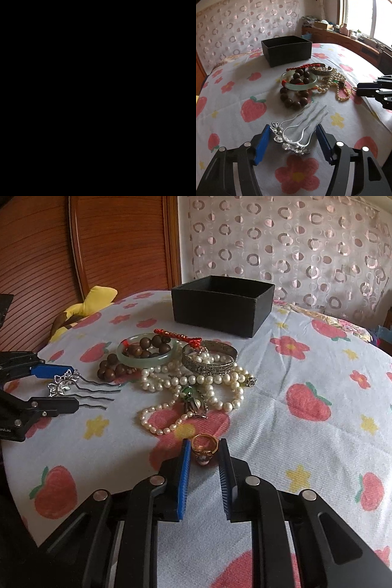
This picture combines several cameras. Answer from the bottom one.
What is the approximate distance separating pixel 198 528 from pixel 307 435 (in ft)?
0.356

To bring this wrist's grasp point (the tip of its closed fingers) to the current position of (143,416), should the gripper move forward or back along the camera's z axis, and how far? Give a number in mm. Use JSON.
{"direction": "forward", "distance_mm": 23}

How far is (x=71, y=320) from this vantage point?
1.943 feet

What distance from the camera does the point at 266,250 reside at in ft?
4.635

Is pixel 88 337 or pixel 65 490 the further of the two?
pixel 88 337

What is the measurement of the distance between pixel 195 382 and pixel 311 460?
0.119 m

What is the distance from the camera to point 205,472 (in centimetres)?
11.7

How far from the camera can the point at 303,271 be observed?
135.8cm

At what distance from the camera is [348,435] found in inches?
4.78

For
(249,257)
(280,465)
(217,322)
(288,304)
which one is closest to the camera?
(280,465)

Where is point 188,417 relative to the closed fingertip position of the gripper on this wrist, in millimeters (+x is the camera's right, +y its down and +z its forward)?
(-13, -21, 21)

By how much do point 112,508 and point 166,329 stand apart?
0.823ft

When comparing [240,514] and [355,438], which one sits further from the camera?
[355,438]

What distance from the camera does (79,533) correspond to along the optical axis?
4.5 cm

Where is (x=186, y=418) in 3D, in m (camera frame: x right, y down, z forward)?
(-0.007, 0.021, 0.148)

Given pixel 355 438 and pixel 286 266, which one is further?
pixel 286 266

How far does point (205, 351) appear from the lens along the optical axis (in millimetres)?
187

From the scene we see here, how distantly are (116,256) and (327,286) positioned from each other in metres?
1.889

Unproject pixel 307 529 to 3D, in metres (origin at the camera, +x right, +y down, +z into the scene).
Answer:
(0.041, 0.051, 0.046)

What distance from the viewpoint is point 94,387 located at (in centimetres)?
18.6

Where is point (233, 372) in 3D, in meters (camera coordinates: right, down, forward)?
(0.034, -0.018, 0.167)

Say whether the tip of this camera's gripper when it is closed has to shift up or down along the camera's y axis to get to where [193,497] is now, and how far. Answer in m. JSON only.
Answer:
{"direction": "down", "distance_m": 0.025}

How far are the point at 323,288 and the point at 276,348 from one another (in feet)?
6.382

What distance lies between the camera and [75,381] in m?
0.196

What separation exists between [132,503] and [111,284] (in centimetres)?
108.8

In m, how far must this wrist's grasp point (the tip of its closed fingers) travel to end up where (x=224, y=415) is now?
0.035

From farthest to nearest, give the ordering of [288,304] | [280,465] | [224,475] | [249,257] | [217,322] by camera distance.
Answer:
[249,257]
[288,304]
[217,322]
[280,465]
[224,475]
